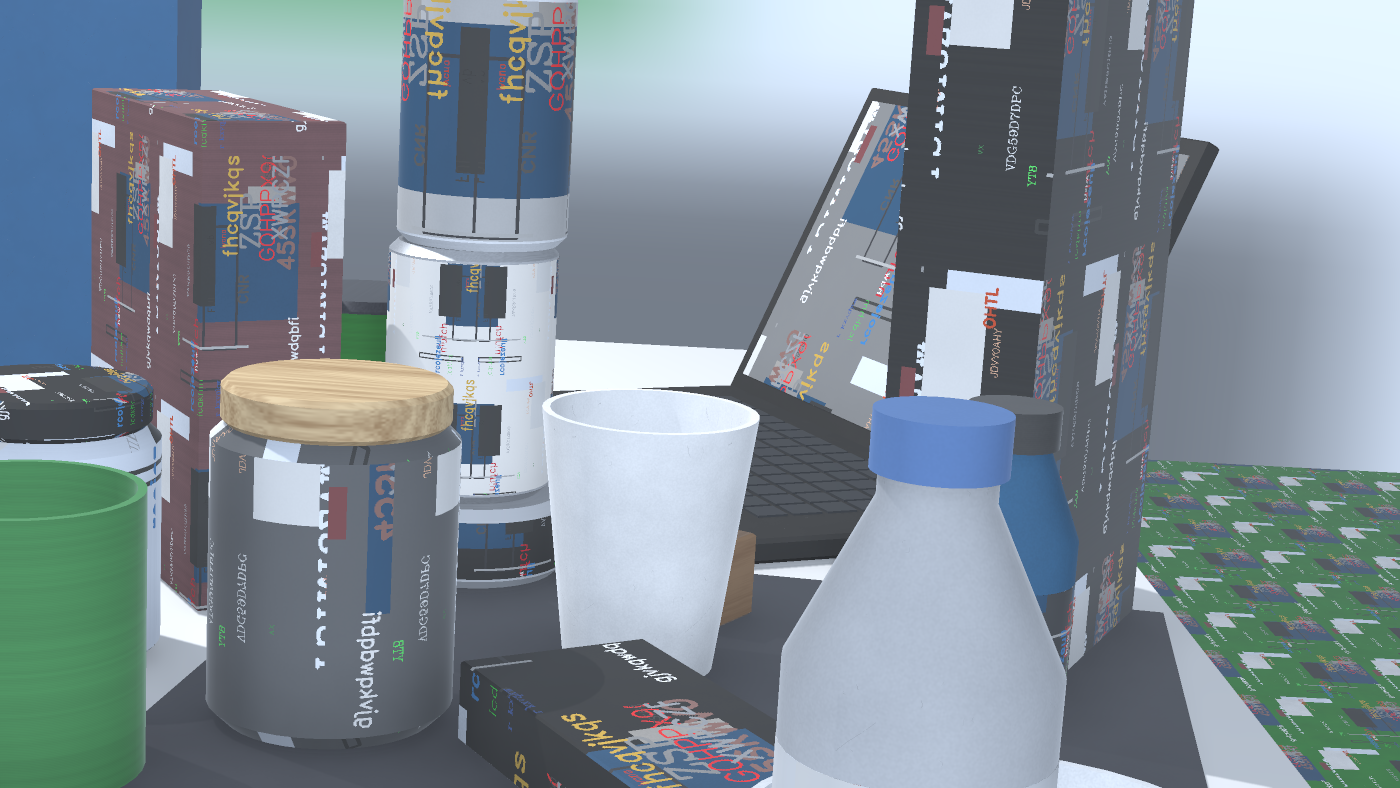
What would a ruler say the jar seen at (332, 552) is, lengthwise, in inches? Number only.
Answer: 5.4
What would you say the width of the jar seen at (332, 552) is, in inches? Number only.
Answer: 3.3
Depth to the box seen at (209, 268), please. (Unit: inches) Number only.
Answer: 33.6
